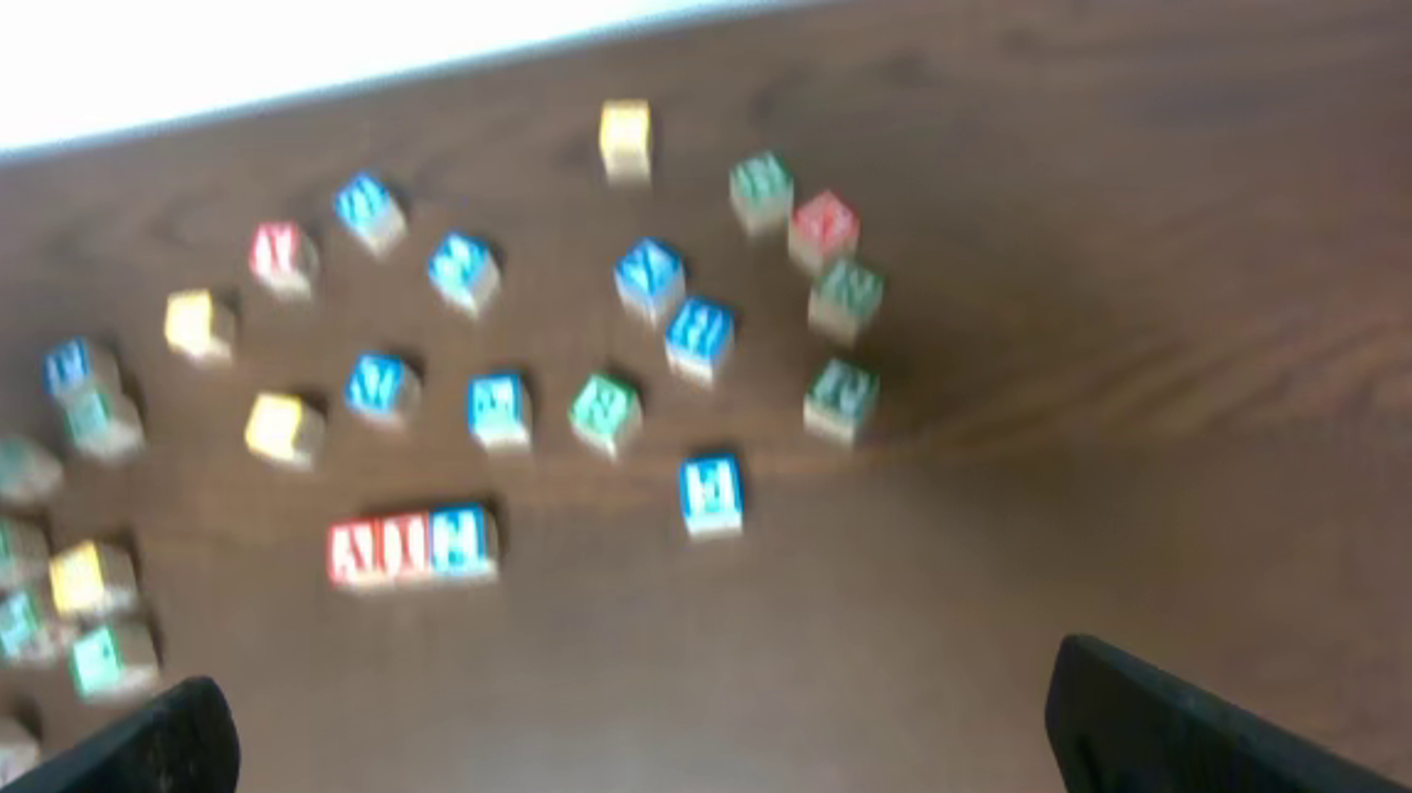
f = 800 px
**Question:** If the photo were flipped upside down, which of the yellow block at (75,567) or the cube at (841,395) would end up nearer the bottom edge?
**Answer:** The cube.

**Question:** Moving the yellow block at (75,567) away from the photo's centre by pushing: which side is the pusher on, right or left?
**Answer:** Right.

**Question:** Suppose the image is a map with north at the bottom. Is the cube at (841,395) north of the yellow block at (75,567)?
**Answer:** No.

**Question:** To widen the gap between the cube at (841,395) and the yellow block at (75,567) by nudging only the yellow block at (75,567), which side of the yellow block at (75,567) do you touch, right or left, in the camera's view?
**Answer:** Right.

